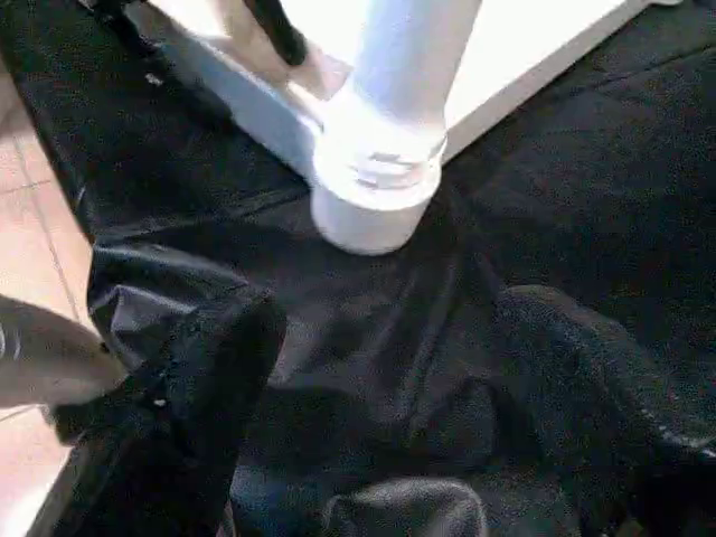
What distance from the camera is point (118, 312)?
0.639 ft

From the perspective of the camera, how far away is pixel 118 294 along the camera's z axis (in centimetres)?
19.7

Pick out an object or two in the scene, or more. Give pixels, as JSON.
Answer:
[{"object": "socket", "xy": [375, 168]}]

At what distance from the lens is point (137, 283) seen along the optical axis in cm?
19.9
